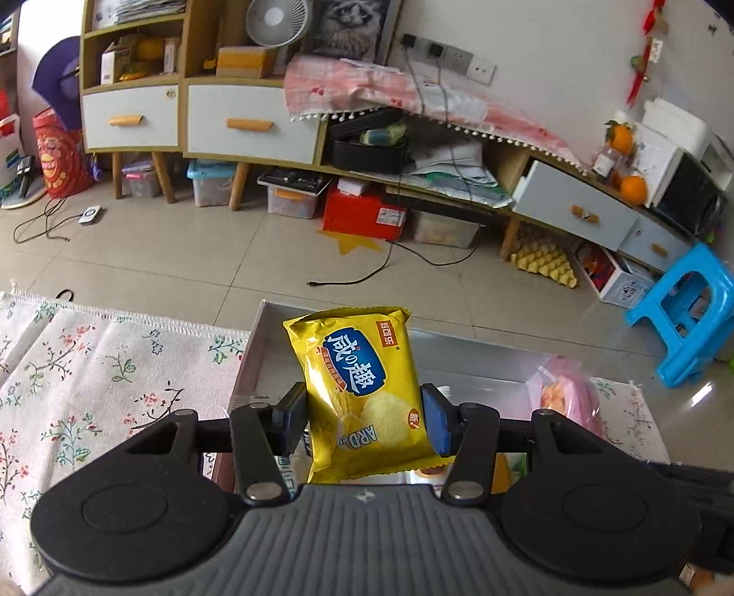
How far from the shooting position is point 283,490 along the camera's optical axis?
0.060m

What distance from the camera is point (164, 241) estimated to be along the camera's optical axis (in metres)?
0.766

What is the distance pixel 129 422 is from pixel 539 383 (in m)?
0.321

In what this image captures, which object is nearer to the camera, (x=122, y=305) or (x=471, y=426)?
(x=471, y=426)

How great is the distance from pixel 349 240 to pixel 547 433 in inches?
34.07

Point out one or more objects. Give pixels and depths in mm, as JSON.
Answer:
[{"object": "yellow chip bag", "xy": [363, 394], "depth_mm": 132}]

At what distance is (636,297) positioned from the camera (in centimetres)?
100.0

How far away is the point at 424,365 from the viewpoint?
0.263 m

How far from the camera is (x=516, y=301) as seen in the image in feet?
2.930

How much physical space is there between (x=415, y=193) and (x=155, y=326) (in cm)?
74.6

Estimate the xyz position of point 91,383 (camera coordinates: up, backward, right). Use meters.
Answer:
(-0.052, -0.186, -0.198)

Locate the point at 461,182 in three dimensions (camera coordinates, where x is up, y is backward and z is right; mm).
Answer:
(326, -793, 245)

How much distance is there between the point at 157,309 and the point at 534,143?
3.176 ft

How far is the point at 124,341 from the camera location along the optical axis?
8.48 inches

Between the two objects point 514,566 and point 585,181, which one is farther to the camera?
point 585,181

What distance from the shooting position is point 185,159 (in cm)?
82.4

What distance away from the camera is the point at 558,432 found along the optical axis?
0.083 m
